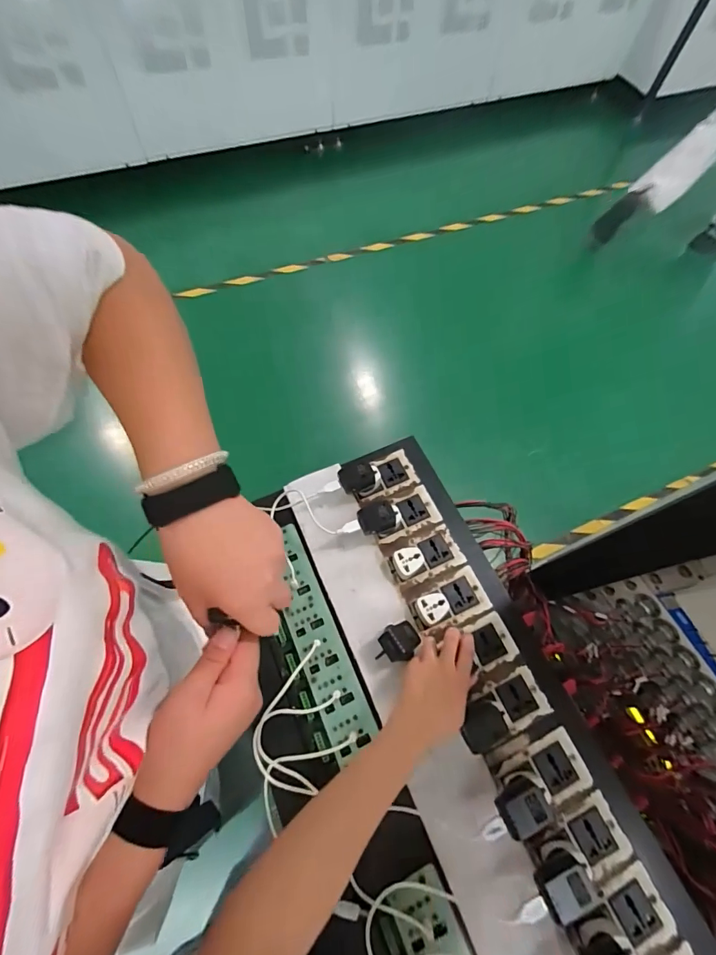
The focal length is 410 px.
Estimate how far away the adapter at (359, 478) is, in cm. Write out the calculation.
Opposite edges: (338, 477), (375, 477)
Real span ~ 5.5 cm
Span in pixels = 375 - 338 = 37 px
Distance = focal length * real span / span in pixels = 410 * 5.5 / 37 = 60.9 cm
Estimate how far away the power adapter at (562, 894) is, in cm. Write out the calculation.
Opposite edges: (549, 857), (581, 920)
Real span ~ 7.0 cm
Span in pixels = sqrt((581 - 549)**2 + (920 - 857)**2) = 71 px
Distance = focal length * real span / span in pixels = 410 * 7.0 / 71 = 40.4 cm
